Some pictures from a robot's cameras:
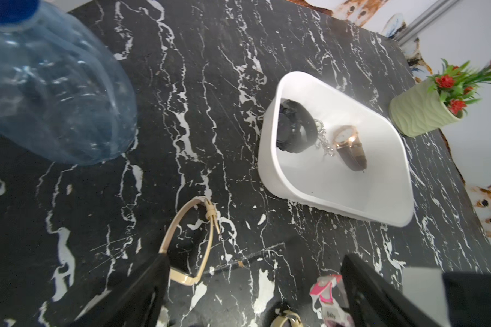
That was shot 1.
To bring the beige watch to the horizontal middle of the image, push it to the left.
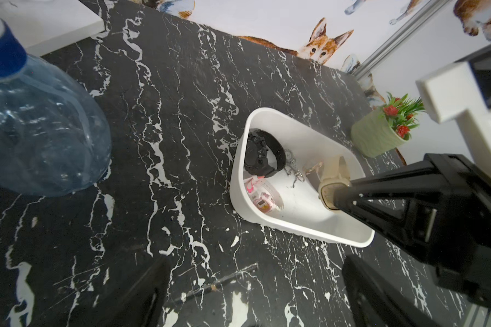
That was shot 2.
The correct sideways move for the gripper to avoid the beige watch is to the left.
